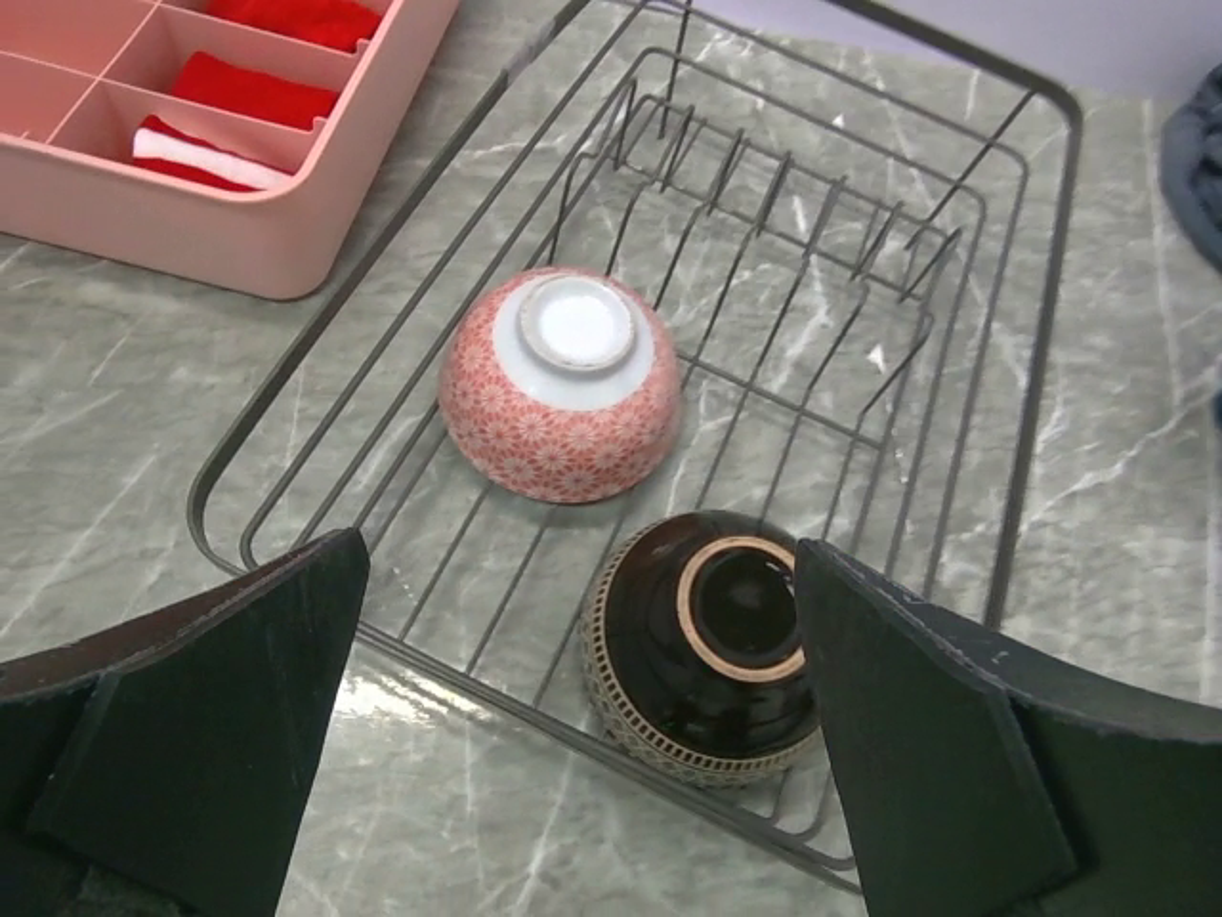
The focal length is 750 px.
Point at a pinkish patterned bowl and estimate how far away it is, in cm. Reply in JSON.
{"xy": [562, 400], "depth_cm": 30.5}
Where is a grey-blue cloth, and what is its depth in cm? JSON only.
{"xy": [1190, 167], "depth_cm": 54.4}
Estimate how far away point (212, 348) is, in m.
0.371
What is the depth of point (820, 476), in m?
0.394
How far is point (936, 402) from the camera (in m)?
0.428
